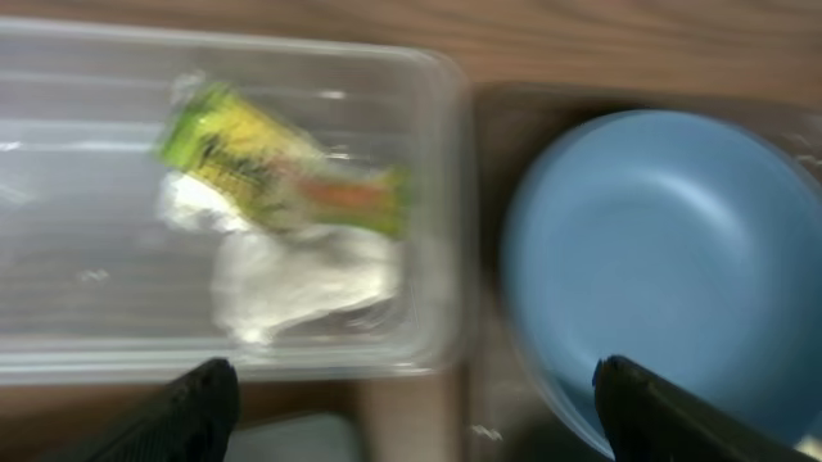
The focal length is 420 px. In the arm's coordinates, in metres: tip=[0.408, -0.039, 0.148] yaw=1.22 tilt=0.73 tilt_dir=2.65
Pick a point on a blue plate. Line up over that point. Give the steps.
Blue plate: at (663, 243)
Where the gripper would land: (378, 357)
Offset right in the image ≈ 0.188 m
Offset up in the image ≈ 0.074 m
Image right, in the arm's axes = (cos(yaw), sin(yaw)) = (cos(1.22), sin(1.22)) = (0.344, 0.939)
Image up, in the arm's axes = (-sin(yaw), cos(yaw)) = (-0.939, 0.344)
Move = offset right × image right + offset up × image up = 0.188 × (0.344, 0.939) + 0.074 × (-0.939, 0.344) = (-0.005, 0.202) m
Goal = tip + move = (0.408, -0.039) + (-0.005, 0.202) = (0.403, 0.163) m
Distance to move = √((-0.005)² + 0.202²) = 0.202 m
Lined up to begin with (within 0.02 m)? 0.202 ≥ 0.02, so no
